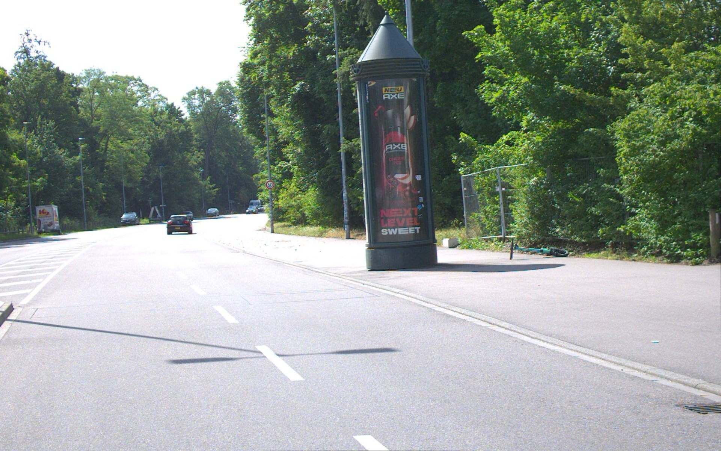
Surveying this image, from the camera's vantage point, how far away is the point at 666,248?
24.1 metres

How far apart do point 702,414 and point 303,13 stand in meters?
51.5

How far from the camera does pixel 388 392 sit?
11.1 meters

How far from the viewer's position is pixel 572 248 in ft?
95.1

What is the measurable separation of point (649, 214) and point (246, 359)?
12.5 metres

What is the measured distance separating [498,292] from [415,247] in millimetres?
6923

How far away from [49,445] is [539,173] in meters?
22.5

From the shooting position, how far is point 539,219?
97.8 ft

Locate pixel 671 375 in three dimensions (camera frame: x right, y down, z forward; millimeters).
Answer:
(2776, 1355, 11381)

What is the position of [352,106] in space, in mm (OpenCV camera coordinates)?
(-246, -4729, 53751)

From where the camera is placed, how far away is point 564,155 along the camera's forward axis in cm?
2868

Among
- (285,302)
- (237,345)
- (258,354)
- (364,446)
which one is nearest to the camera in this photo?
(364,446)

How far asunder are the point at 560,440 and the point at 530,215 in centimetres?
2258

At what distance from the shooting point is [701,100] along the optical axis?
2267cm

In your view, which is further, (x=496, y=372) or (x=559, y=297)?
(x=559, y=297)

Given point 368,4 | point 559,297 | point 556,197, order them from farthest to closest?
point 368,4 > point 556,197 > point 559,297

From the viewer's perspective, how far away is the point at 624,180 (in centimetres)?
2702

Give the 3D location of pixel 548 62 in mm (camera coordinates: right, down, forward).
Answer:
(4241, -3484, 28604)

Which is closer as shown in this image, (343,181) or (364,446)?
(364,446)

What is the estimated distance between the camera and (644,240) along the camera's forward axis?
1054 inches

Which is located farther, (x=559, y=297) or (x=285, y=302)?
(x=285, y=302)

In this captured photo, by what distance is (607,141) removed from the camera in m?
27.1

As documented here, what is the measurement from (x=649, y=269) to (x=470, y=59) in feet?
79.9
